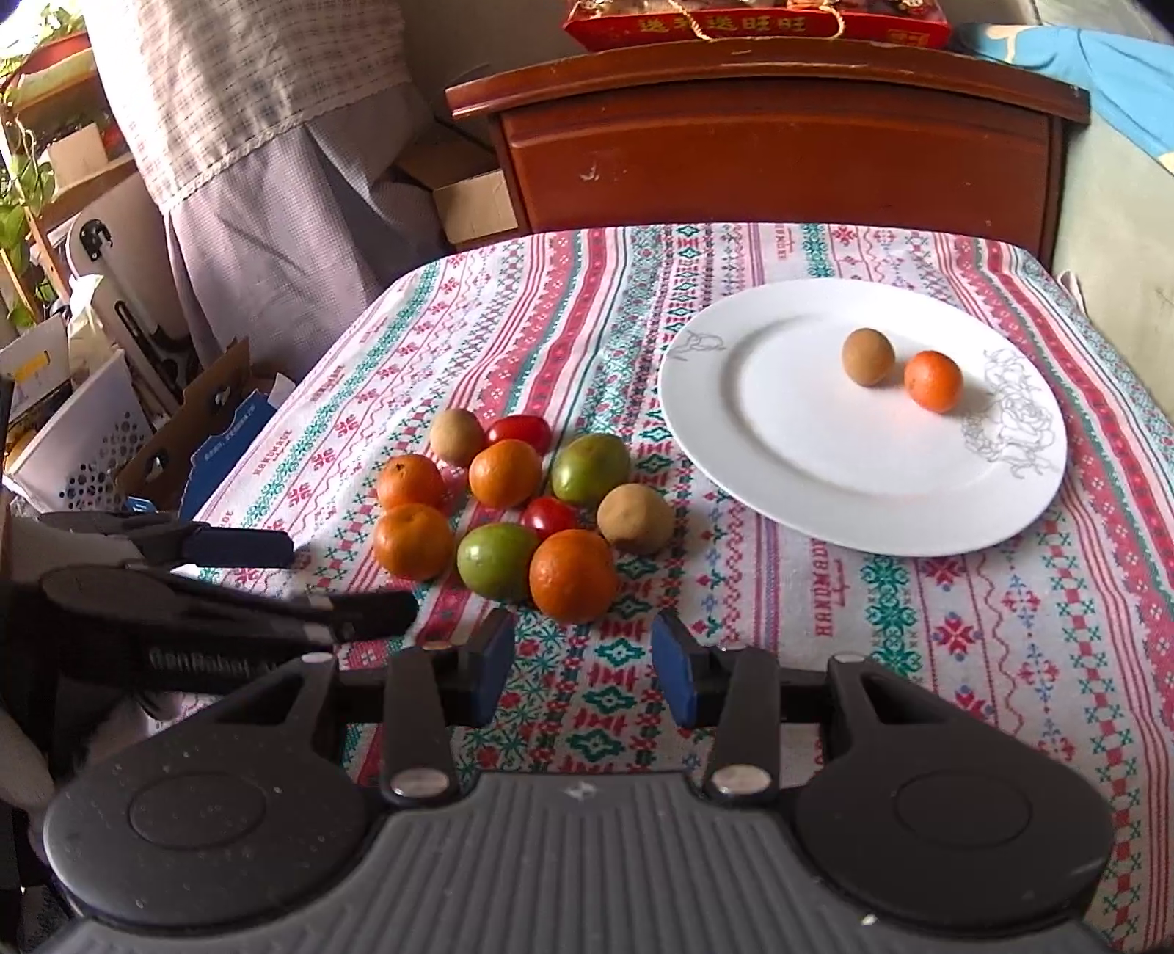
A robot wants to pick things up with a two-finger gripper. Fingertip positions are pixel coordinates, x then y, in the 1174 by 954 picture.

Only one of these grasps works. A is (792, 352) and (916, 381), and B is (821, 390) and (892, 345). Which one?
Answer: B

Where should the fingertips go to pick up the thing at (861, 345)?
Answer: [[844, 402], [902, 351]]

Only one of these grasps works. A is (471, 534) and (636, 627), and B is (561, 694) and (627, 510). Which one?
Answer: A

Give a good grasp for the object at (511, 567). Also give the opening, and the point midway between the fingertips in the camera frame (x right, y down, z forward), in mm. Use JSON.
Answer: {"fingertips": [[454, 567], [638, 600]], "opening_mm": 75, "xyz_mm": [-14, 32, 196]}

